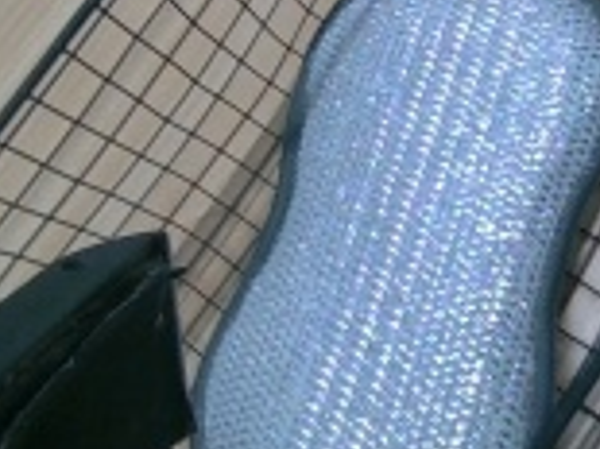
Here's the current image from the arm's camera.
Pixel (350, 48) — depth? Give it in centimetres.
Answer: 24.3 cm
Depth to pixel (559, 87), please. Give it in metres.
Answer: 0.212 m
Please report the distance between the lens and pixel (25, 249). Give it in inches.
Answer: 11.8 in
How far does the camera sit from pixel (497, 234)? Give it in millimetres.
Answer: 209 mm
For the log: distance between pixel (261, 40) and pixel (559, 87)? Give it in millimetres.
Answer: 112 mm
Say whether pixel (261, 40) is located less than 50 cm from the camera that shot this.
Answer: Yes
